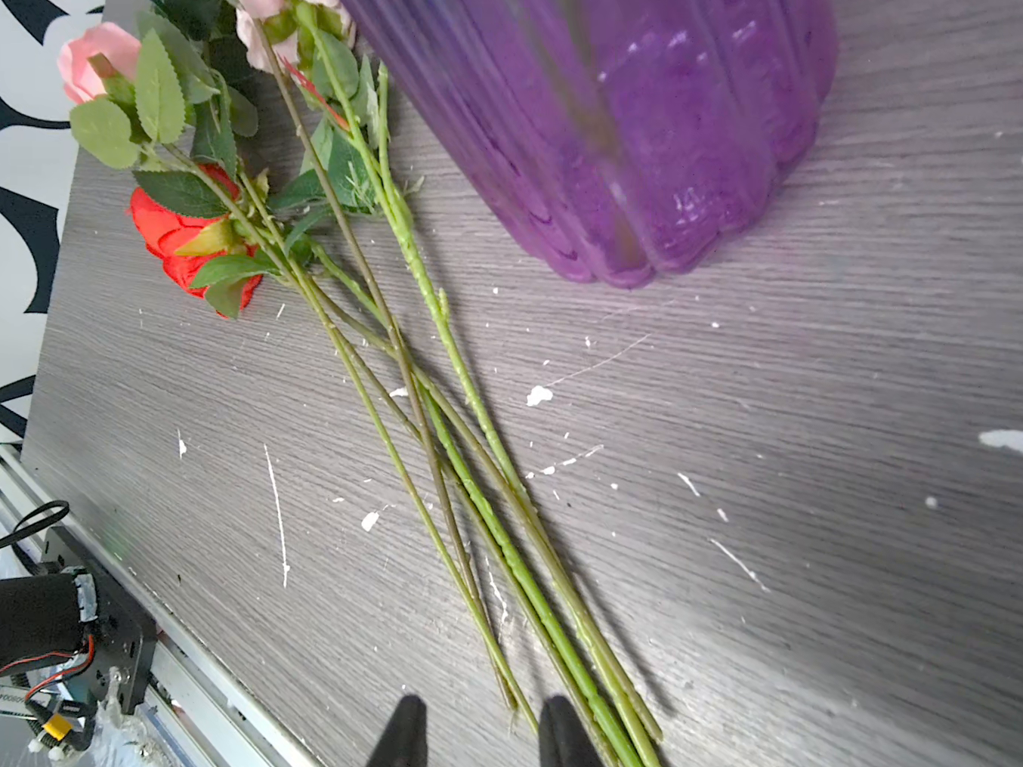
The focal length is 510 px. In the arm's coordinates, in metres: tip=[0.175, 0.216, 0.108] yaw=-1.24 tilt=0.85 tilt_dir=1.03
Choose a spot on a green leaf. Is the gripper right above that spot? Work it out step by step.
Green leaf: at (97, 120)
Where the gripper would land: (651, 621)
Offset right in the image ≈ -0.288 m
Offset up in the image ≈ 0.250 m
Image right, in the arm's axes = (cos(yaw), sin(yaw)) = (cos(-1.24), sin(-1.24)) = (0.325, -0.946)
Image up, in the arm's axes = (-sin(yaw), cos(yaw)) = (0.946, 0.325)
Move = offset right · image right + offset up · image up = -0.288 · (0.325, -0.946) + 0.250 · (0.946, 0.325) = (0.143, 0.354) m
Target = tip + move = (0.175, 0.216) + (0.143, 0.354) = (0.318, 0.570) m
Distance to move = √(0.143² + 0.354²) = 0.382 m
Lined up (within 0.02 m)? 0.382 ≥ 0.02, so no
